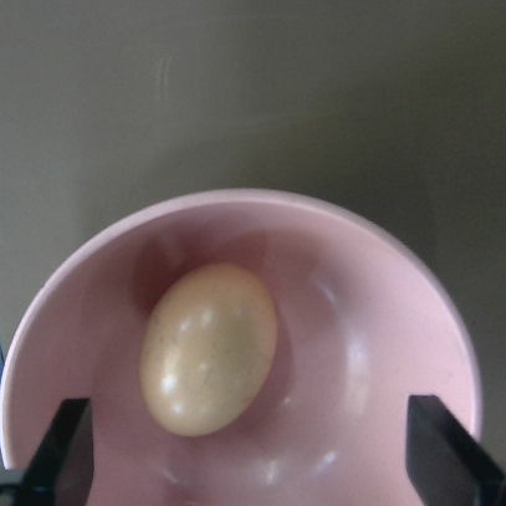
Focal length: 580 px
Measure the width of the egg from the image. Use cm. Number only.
4.2
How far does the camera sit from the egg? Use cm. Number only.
17.9
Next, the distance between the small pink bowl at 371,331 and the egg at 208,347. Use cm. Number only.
5.4
